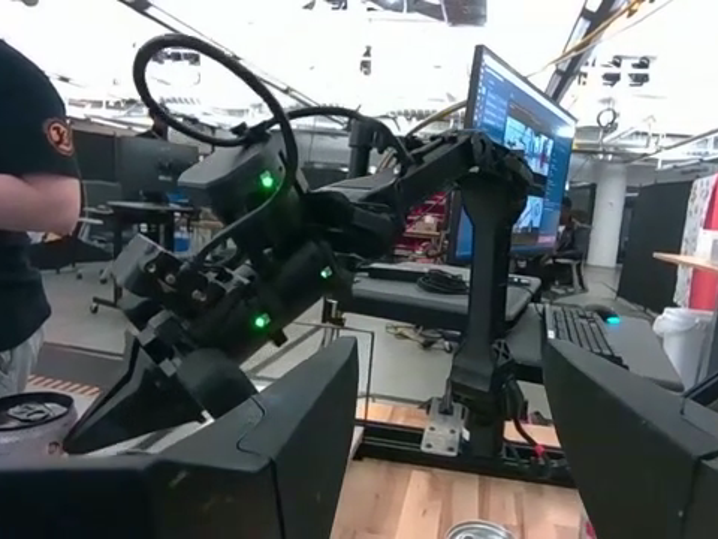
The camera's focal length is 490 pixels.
The distance from the camera to the surface at 247,439 is 6.3 centimeters.
The camera's distance to the surface at 708,264 comes out to 249.7 centimeters.
From where the picture was taken, the surface at 290,59 is about 529.7 centimeters away.
In the real scene, the surface at 90,436 and the surface at 404,312 are separated by 78.6 centimeters, point to point.
Weighing the surface at 404,312 against the surface at 90,436 for camera distance, the nearer is the surface at 90,436.
Between the surface at 65,29 and the surface at 581,396, the object deeper in the scene is the surface at 65,29.
From the surface at 290,59 to the surface at 581,396 it is 574.0 centimeters.
